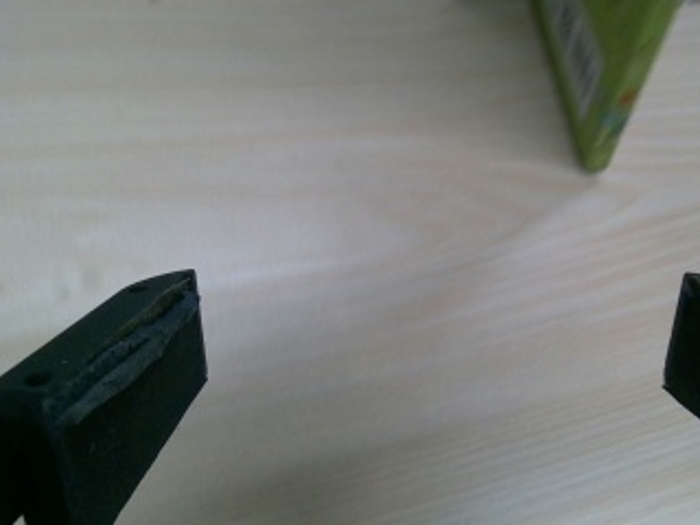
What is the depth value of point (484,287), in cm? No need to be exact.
The z-distance from the camera to point (484,287) is 18 centimetres.
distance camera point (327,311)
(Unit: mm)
Measured from the camera, point (327,311) is 170 millimetres away.
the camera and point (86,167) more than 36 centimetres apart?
no
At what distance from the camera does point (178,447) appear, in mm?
The range from the camera to point (178,447) is 146 millimetres.
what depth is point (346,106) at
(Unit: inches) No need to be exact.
The estimated depth of point (346,106) from the camera is 9 inches.
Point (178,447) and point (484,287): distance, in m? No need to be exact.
From point (178,447) to point (484,287) it is 0.12 metres.
